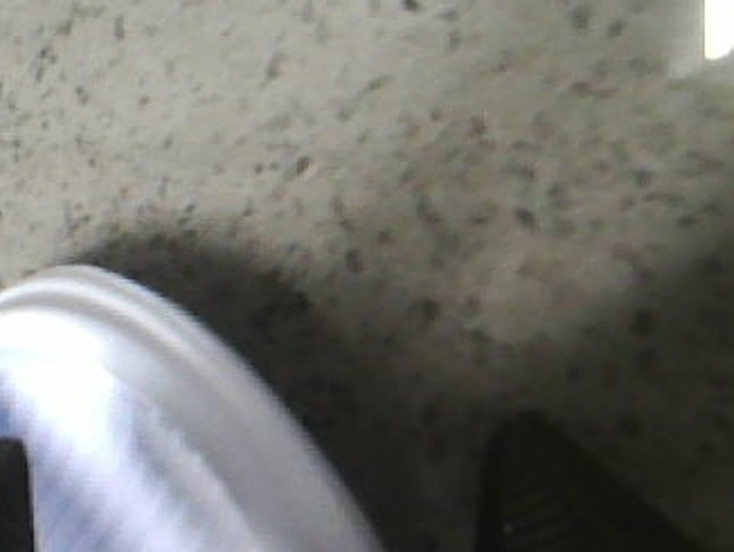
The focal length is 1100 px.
camera range to the spot at pixel column 541, row 174	12.6 centimetres
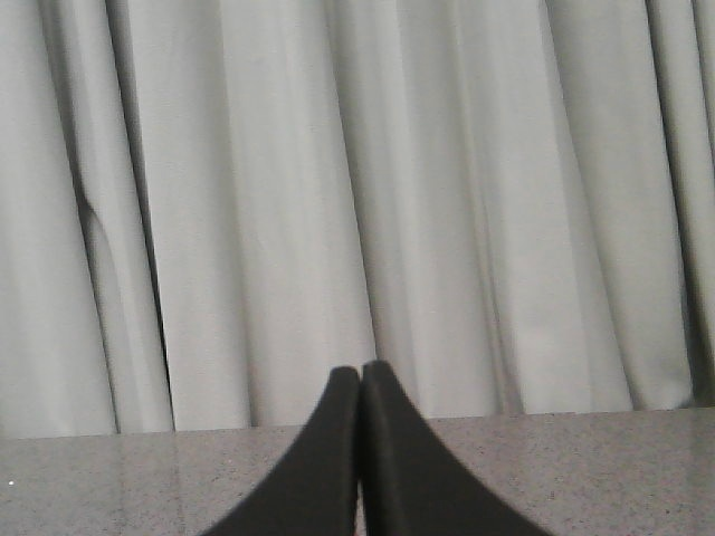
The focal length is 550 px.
camera range to the spot at pixel column 143, row 169	67.7 centimetres
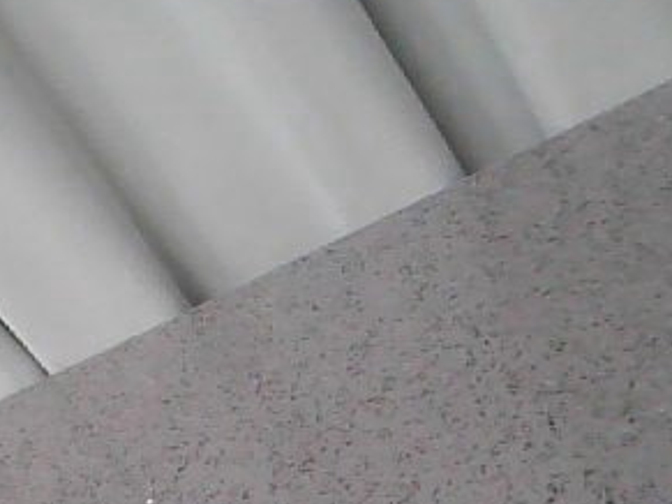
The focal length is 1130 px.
camera range to the spot at pixel column 377, row 58	57.0 centimetres
